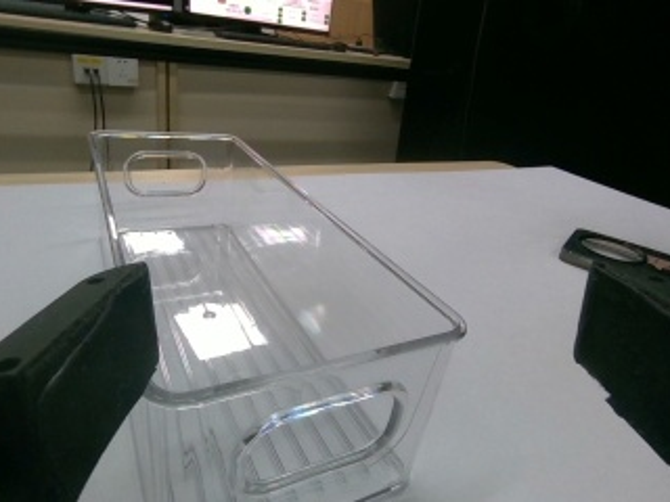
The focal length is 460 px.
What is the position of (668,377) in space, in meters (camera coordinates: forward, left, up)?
(0.072, -0.052, -0.020)

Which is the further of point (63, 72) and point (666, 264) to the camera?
point (63, 72)

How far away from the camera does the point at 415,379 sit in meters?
0.144

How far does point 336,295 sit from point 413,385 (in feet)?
0.258

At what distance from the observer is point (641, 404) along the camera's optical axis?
7.8 cm

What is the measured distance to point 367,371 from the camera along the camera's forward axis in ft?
0.427

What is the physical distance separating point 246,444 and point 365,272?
0.091 metres

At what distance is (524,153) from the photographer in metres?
1.615

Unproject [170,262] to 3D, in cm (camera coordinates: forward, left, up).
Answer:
(30.3, 11.1, -0.8)

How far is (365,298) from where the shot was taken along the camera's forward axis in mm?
195

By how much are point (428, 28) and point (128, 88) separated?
935 millimetres

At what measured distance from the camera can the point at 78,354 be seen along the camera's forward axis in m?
0.063

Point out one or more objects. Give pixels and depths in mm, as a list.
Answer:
- bin [296, 314]: 261 mm
- phone case [631, 254]: 413 mm

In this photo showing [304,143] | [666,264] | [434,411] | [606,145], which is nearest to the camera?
[434,411]

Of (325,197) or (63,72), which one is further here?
(63,72)

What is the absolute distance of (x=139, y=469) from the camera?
168mm

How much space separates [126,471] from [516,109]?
1724mm

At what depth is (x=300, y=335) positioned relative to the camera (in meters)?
0.250
